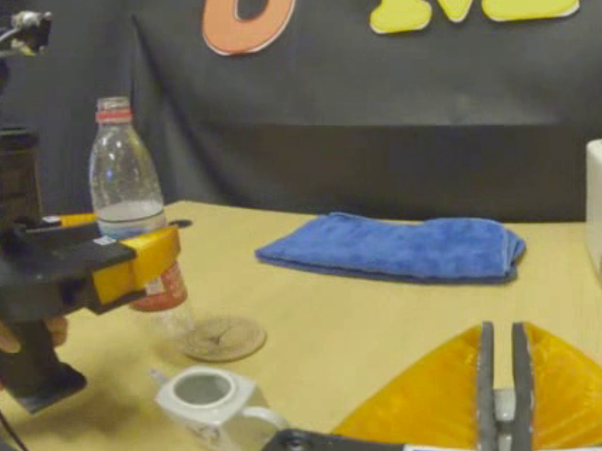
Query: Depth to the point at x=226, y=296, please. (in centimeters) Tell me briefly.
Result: About 61.0 cm.
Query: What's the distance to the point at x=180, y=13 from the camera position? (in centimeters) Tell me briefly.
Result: The point at x=180, y=13 sits about 110.5 cm away.
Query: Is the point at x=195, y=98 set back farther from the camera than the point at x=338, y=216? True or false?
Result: true
